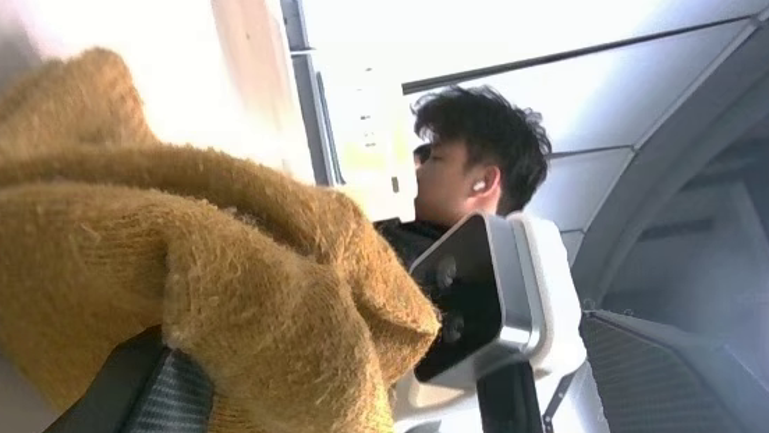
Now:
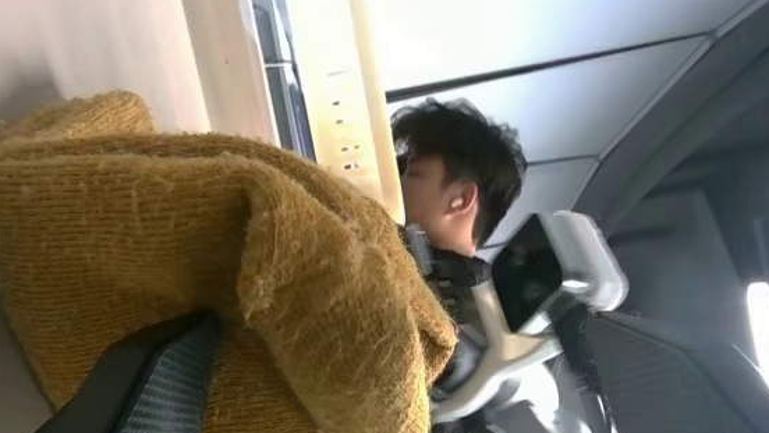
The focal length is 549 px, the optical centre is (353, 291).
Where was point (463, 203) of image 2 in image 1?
[485, 186]
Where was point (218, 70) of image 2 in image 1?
[238, 44]
